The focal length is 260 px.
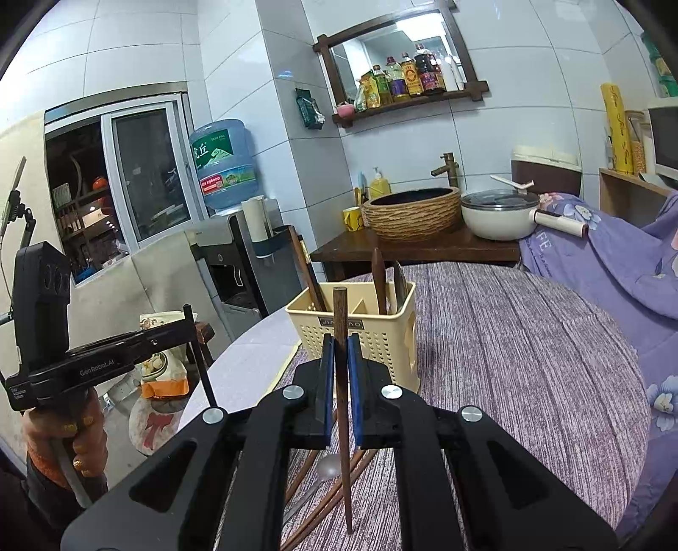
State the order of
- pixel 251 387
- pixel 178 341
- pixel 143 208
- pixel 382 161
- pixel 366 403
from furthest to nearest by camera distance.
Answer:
pixel 382 161, pixel 143 208, pixel 251 387, pixel 178 341, pixel 366 403

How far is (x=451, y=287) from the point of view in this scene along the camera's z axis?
1.790ft

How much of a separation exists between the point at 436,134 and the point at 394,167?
0.270 m

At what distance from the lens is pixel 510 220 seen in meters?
0.626

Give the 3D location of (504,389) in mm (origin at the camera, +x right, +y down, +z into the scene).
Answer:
(217, 153, 269)

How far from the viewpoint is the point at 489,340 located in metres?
0.363

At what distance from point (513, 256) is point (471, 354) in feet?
1.537

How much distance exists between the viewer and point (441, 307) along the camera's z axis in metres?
0.489

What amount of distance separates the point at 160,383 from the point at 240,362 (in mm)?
276

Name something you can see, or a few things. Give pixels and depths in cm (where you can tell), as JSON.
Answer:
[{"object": "brown chopstick", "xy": [341, 403]}, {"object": "striped purple cloth", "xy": [509, 360], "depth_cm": 30.9}]

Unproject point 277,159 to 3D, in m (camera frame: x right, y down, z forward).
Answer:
(-0.265, -0.492, 1.030)

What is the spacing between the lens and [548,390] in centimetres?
23.0

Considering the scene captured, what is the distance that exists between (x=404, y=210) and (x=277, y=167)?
1.937 ft

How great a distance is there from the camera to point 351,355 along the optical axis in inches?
4.03

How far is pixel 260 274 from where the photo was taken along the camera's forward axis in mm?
1069

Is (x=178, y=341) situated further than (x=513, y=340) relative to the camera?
No

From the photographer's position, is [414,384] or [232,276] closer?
[414,384]

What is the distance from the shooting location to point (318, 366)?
0.094 m
